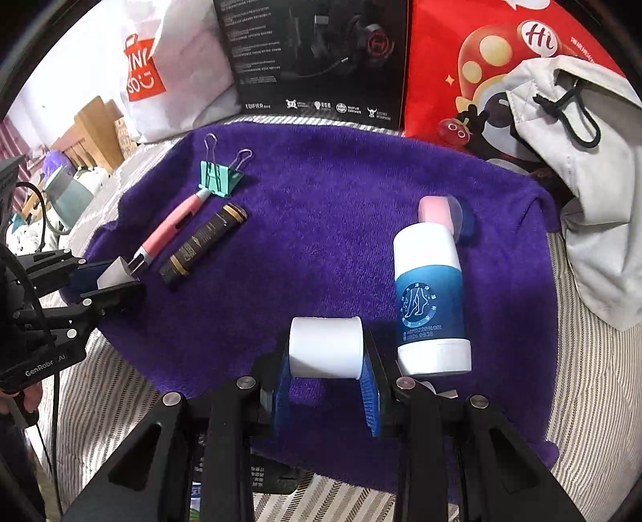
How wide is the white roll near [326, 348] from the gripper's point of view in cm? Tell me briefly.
Best guess: 3.1 cm.

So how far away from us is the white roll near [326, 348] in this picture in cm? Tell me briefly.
9.9 cm or so.

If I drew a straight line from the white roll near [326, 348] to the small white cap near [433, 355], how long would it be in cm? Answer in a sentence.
I'd say 4.5 cm.

